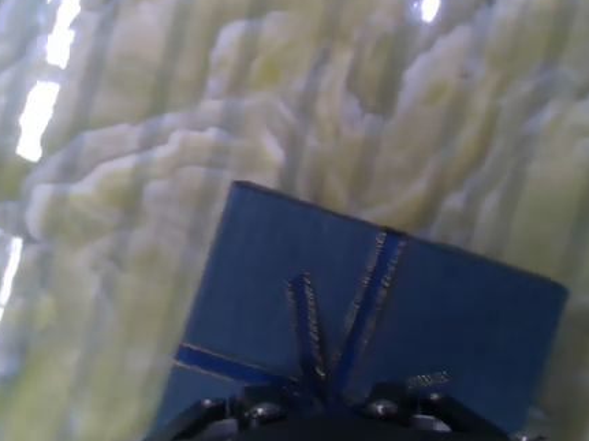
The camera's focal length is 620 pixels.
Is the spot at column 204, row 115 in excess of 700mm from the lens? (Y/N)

N

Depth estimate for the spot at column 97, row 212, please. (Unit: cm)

That's 35cm.

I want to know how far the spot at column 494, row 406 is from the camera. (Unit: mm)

Roughly 252mm from the viewpoint.

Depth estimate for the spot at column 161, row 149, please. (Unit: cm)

34cm or so.

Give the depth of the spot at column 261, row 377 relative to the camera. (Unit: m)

Roughly 0.26m.

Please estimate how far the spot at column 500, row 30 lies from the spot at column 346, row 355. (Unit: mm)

It's about 190mm.

